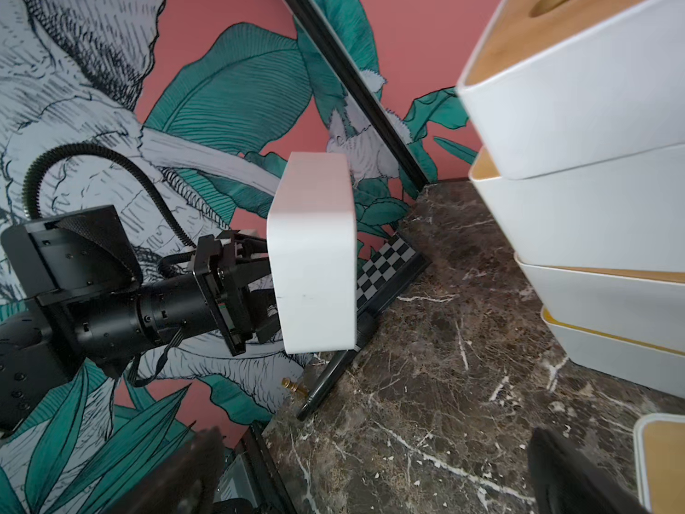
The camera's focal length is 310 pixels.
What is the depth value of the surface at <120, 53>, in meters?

0.561 m

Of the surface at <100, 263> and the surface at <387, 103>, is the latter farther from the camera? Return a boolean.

true

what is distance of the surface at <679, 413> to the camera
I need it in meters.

0.257 m

